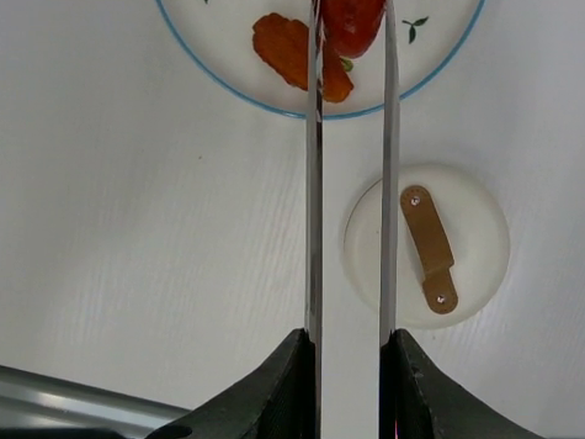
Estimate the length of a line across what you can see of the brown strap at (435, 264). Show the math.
Real size ≈ 8.3 cm
Endpoints: (414, 185), (448, 312)
Size in the image = √((448 - 414)² + (312 - 185)²) = 131 px
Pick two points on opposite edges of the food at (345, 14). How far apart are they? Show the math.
Real size ≈ 2.2 cm
Endpoints: (323, 14), (382, 14)
Size in the image = 382 - 323 = 59 px
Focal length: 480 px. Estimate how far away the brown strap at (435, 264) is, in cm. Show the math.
Depth = focal length × real size / size in the image = 480 × 8.3 / 131 = 30.4 cm
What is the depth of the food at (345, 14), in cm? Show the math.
Depth = focal length × real size / size in the image = 480 × 2.2 / 59 = 17.9 cm
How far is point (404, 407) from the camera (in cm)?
9.9
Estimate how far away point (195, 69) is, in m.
0.304
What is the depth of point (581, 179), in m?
0.320
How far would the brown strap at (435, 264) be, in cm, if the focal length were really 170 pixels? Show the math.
Depth = focal length × real size / size in the image = 170 × 8.3 / 131 = 10.8 cm
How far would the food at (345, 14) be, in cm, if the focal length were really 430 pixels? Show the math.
Depth = focal length × real size / size in the image = 430 × 2.2 / 59 = 16.0 cm
